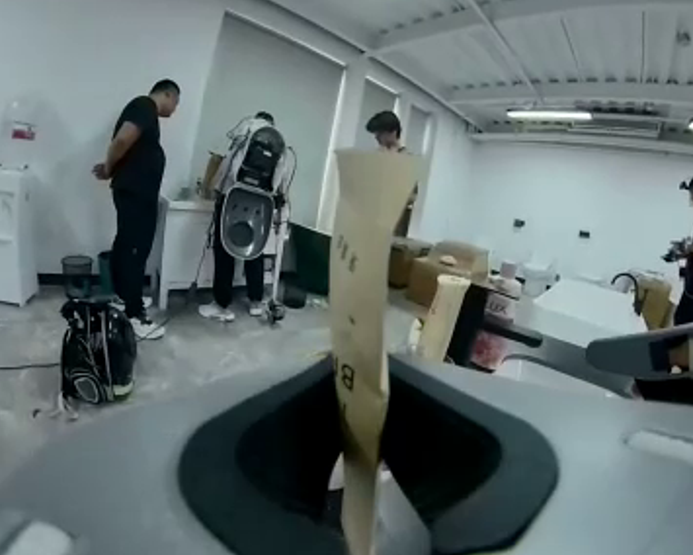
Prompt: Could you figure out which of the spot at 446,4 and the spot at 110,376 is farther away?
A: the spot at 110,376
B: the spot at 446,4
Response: B

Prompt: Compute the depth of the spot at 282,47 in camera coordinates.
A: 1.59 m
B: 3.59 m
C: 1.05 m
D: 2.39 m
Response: D

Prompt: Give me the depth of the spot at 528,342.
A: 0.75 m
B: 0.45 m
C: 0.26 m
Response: B

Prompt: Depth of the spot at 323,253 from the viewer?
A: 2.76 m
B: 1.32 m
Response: A

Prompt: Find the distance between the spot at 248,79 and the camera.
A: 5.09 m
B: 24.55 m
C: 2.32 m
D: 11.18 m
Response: C

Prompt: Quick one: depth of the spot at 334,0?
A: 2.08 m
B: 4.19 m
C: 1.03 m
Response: A

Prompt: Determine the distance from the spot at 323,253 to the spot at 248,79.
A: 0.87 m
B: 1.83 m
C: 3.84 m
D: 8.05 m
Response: B

